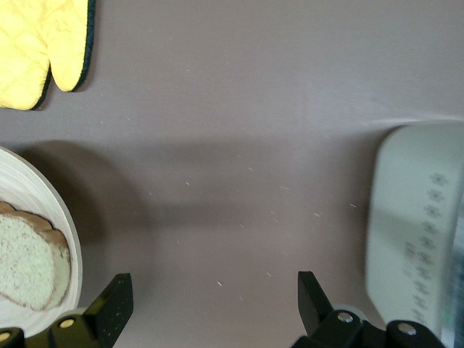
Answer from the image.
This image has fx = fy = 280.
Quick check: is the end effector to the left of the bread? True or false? false
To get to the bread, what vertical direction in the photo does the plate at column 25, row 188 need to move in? down
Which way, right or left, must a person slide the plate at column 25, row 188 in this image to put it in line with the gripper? right
